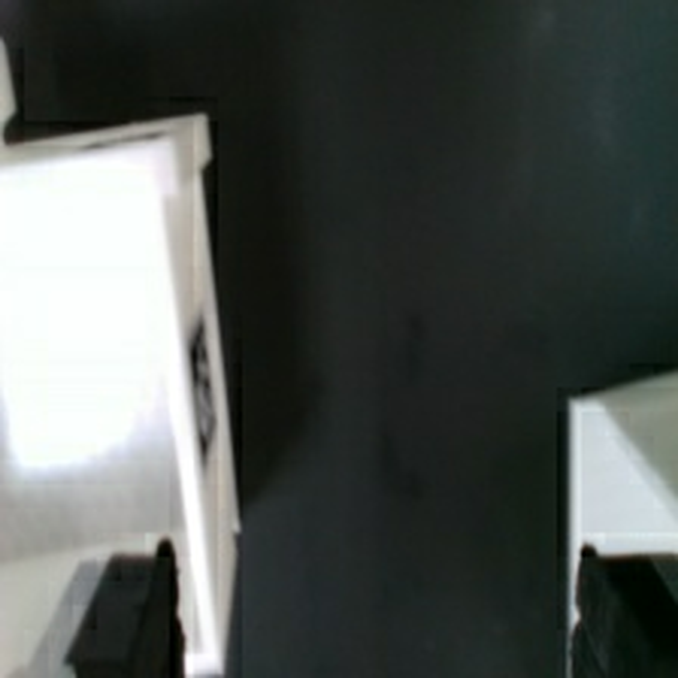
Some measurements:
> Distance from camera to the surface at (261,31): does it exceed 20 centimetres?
No
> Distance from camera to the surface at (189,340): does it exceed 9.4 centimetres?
Yes
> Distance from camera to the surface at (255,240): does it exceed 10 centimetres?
Yes
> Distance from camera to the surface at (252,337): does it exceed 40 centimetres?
No
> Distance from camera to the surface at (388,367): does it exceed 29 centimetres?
No
